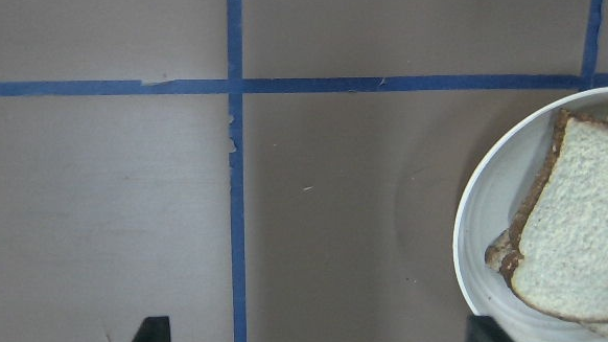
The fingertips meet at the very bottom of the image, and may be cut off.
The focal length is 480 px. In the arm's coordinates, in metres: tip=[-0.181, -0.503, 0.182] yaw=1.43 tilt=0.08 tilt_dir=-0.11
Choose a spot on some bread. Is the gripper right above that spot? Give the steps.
Bread: at (551, 254)
Spot straight below the gripper: (294, 182)
Gap right in the image ≈ 0.169 m
Gap up in the image ≈ -0.045 m
Image right, in the arm's axes = (cos(yaw), sin(yaw)) = (cos(1.43), sin(1.43)) = (0.140, 0.990)
Image up, in the arm's axes = (-sin(yaw), cos(yaw)) = (-0.990, 0.140)
Move = gap right · image right + gap up · image up = 0.169 · (0.140, 0.990) + (-0.045) · (-0.990, 0.140) = (0.068, 0.161) m
Goal = tip + move = (-0.181, -0.503) + (0.068, 0.161) = (-0.113, -0.342) m
Distance to move = √(0.068² + 0.161²) = 0.175 m
Lined up (within 0.02 m)? 0.175 ≥ 0.02, so no
